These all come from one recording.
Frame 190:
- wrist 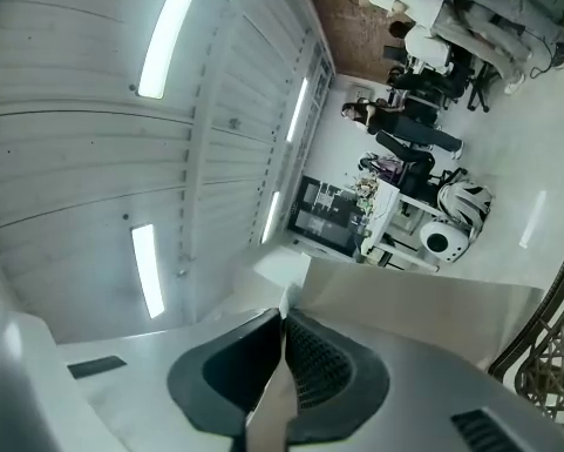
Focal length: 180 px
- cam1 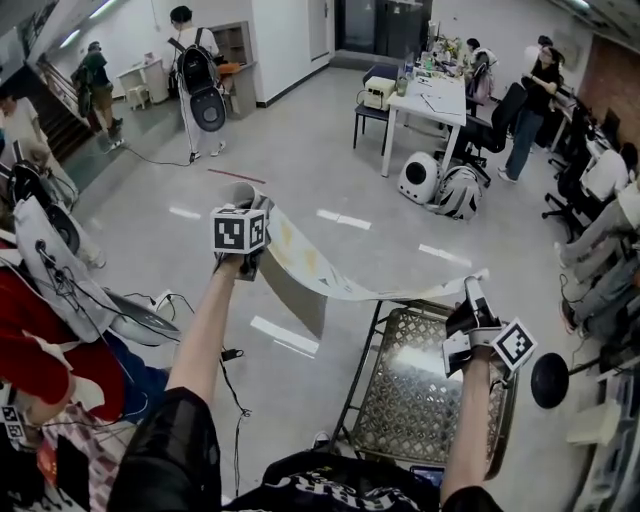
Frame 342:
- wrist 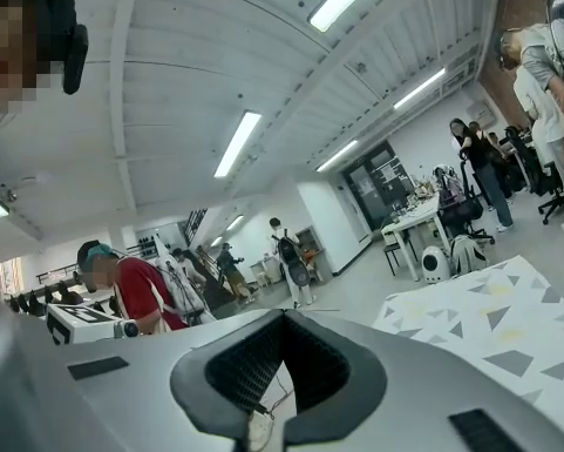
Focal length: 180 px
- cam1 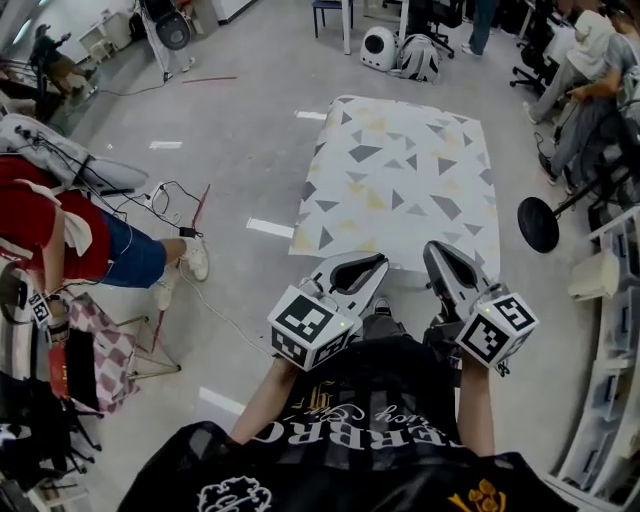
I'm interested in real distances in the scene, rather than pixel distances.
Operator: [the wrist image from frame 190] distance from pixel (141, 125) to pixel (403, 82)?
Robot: The distance from pixel (141, 125) to pixel (403, 82) is 358 centimeters.
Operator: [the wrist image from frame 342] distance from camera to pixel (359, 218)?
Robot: Relative to the camera, pixel (359, 218) sits at a depth of 554 centimeters.
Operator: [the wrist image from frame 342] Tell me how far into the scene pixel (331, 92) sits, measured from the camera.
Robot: The depth of pixel (331, 92) is 239 centimeters.
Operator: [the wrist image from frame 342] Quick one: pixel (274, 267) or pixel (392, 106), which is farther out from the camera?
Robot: Of the pair pixel (392, 106) and pixel (274, 267), the one farther out is pixel (274, 267).
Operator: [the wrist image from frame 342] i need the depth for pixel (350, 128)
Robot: The camera's distance to pixel (350, 128) comes out to 375 centimeters.
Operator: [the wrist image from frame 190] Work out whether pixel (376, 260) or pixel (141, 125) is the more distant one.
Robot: Comparing how far pixel (376, 260) and pixel (141, 125) are from the camera, the farther is pixel (376, 260).
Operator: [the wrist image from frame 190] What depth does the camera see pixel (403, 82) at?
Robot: The z-distance from the camera to pixel (403, 82) is 201 centimeters.
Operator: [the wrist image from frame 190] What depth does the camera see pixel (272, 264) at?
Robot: Pixel (272, 264) sits 419 centimeters from the camera.
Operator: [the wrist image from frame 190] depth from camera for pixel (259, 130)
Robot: The camera's distance to pixel (259, 130) comes out to 298 centimeters.
